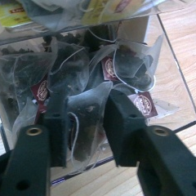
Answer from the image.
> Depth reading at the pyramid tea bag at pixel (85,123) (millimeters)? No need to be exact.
The pyramid tea bag at pixel (85,123) sits about 100mm away.
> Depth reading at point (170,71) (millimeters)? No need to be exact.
Point (170,71) sits about 285mm away.
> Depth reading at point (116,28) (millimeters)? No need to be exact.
Point (116,28) sits about 147mm away.
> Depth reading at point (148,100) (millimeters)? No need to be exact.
Point (148,100) sits about 144mm away.
